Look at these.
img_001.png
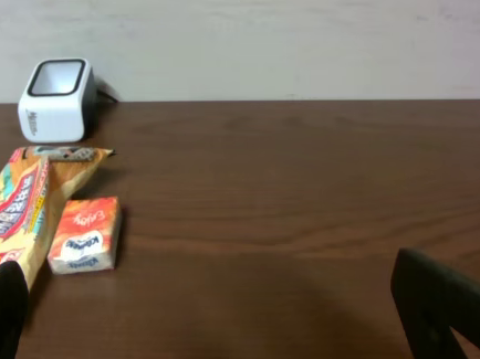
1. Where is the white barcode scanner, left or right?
left
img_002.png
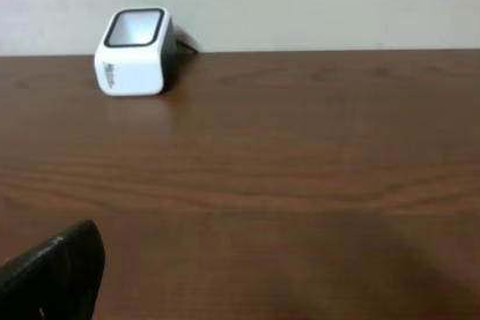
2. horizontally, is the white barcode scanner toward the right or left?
left
